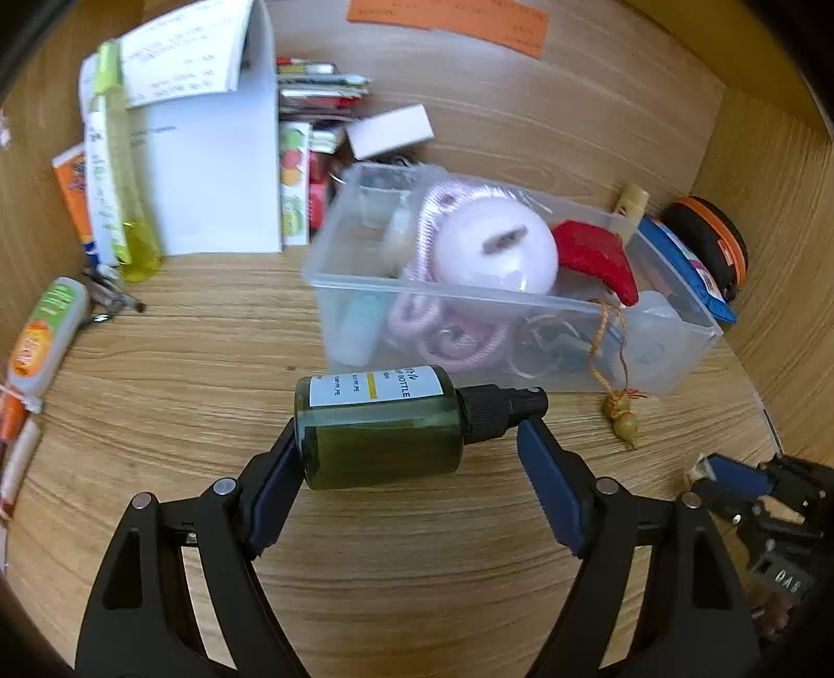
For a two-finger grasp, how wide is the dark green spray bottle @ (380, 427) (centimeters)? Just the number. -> 3.7
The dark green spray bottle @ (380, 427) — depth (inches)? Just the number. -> 3.6
